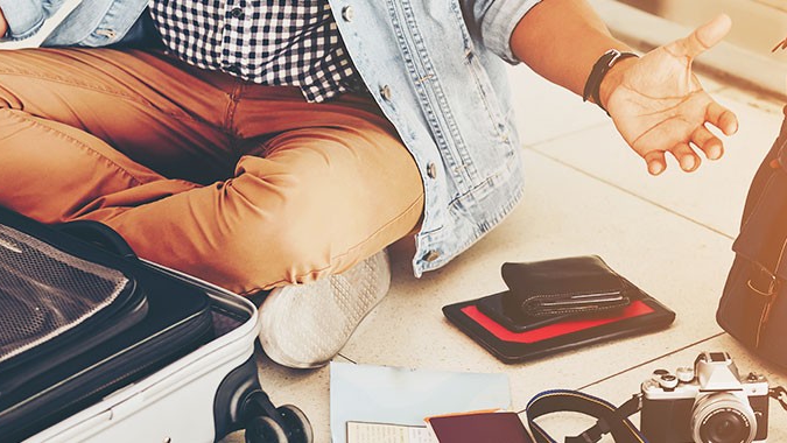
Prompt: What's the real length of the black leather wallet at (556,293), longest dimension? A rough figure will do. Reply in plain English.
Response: Approximately 19 cm.

